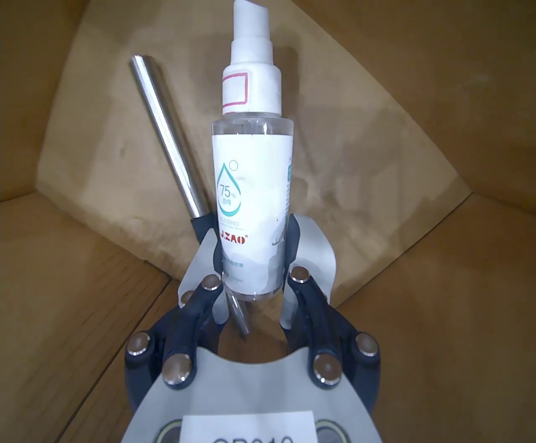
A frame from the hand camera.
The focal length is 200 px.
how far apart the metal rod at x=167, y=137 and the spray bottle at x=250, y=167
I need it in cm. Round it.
around 8 cm
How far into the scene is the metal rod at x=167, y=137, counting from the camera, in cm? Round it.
around 13 cm
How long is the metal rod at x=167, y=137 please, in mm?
around 110 mm
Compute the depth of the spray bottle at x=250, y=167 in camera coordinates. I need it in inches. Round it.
around 3 in
